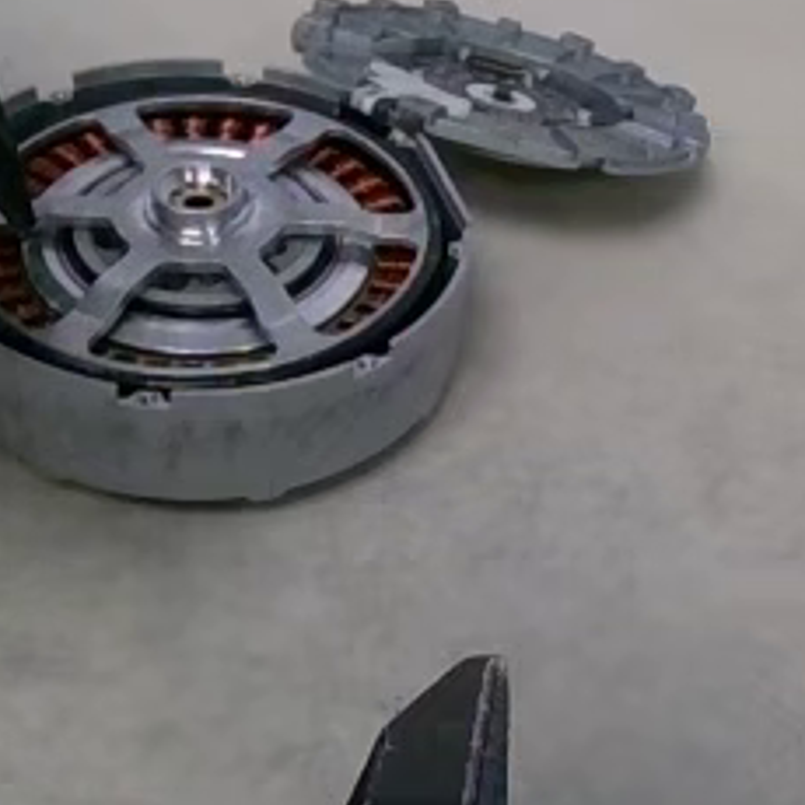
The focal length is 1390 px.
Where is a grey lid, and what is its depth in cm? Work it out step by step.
Location: (526, 99)
Endpoints: (297, 34), (710, 143)
Size in the image = √((710 - 297)² + (143 - 34)²) = 427 px
Actual size ≈ 8.7 cm
Depth = focal length × actual size / size in the image = 1390 × 8.7 / 427 = 28.3 cm
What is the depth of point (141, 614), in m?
0.207
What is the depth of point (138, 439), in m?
0.206
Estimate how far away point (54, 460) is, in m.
0.213
